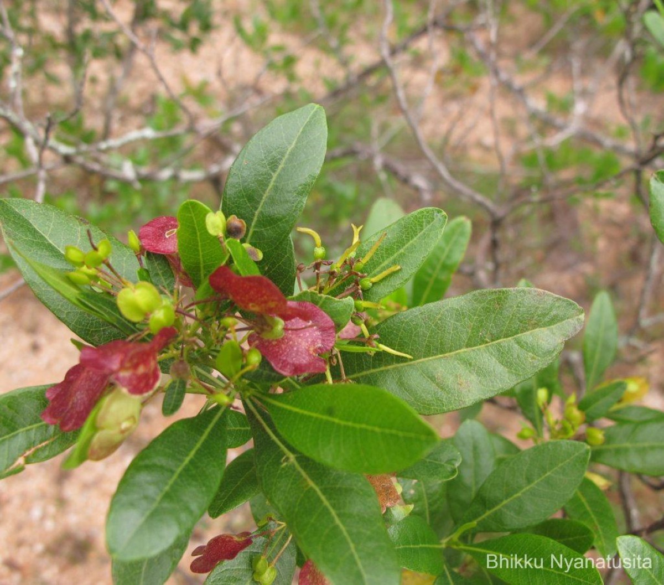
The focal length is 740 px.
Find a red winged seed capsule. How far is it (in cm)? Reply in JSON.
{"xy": [219, 551], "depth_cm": 21.1}
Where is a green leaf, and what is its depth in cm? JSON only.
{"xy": [467, 346], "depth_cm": 19.4}
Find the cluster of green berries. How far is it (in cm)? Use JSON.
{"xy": [146, 305], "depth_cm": 17.4}
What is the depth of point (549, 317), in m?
0.190
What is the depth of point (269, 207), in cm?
20.5
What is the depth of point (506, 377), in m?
0.189
